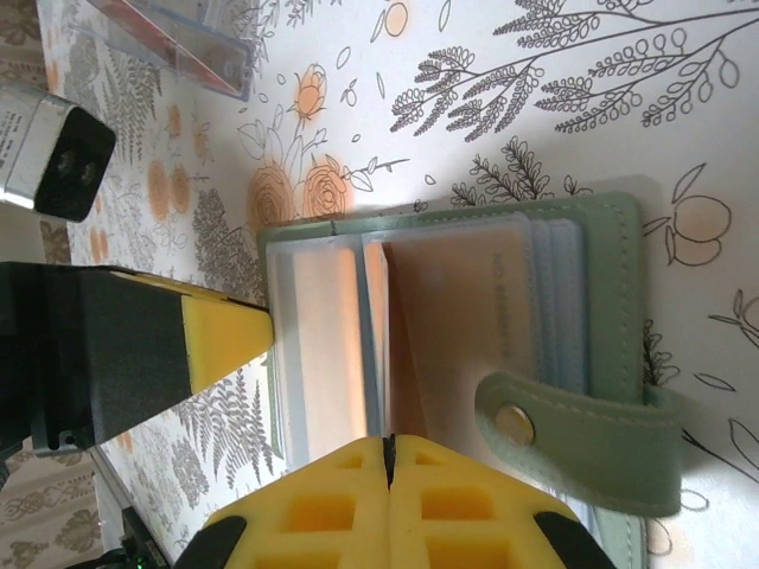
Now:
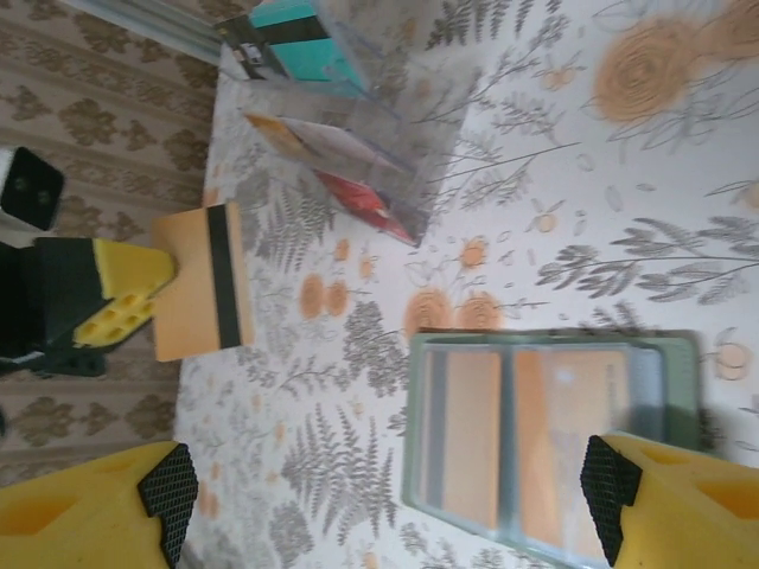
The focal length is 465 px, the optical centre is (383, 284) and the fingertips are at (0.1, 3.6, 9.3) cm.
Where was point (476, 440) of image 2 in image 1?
[335, 376]
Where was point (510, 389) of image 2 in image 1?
[367, 299]
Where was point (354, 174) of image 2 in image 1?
out of view
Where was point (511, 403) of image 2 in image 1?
[369, 324]
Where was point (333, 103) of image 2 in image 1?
out of view
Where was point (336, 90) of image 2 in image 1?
out of view
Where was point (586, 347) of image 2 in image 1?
[463, 228]
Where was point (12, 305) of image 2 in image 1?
out of view
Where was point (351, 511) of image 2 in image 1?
[233, 452]
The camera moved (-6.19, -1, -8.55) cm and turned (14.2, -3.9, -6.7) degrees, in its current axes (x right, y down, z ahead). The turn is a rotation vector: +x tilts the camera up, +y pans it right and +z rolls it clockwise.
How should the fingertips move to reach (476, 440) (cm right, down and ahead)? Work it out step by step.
In image 1: (335, 376)
Lens distortion: small
Without the rotation = (335, 376) rotated by (-14.2, 3.9, 6.7) degrees = (346, 498)
Disparity in x = 346 - 476 = -130 px
Pixels from centre = 346 - 383 = -37 px
Depth = (focal length × move right - pixels from centre × move ahead) / disparity = (465 × (-6.19) - (-37) × (-8.55)) / (-130) = (-2878.35 - 316.35) / (-130) = -3194.7 / (-130) = 24.6 cm
Right of the camera = (x - centre x) × depth / focal length = (476 - 383) × 24.6 / 465 = 4.9 cm
Down from the camera = (y - centre y) × depth / focal length = (440 - 284) × 24.6 / 465 = 8.3 cm
From the fingertips = (right, down, depth) - fingertips = (4.9, 8.3, 24.6) - (0.1, 3.6, 9.3) = (4.8, 4.7, 15.3) cm
Is that point where the fingertips would close? no
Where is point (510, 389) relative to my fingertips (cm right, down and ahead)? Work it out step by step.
In image 1: (367, 299)
Lens distortion: small
Without the rotation = (367, 299) rotated by (-14.2, 3.9, 6.7) degrees = (390, 417)
Disparity in x = 390 - 510 = -120 px
Pixels from centre = 390 - 383 = 7 px
Depth = (focal length × move right - pixels from centre × move ahead) / disparity = (465 × (-6.19) - 7 × (-8.55)) / (-120) = (-2878.35 - (-59.85)) / (-120) = -2818.5 / (-120) = 23.5 cm
Right of the camera = (x - centre x) × depth / focal length = (510 - 383) × 23.5 / 465 = 6.4 cm
Down from the camera = (y - centre y) × depth / focal length = (389 - 284) × 23.5 / 465 = 5.3 cm
From the fingertips = (right, down, depth) - fingertips = (6.4, 5.3, 23.5) - (0.1, 3.6, 9.3) = (6.3, 1.7, 14.2) cm
Is that point where the fingertips would close? no
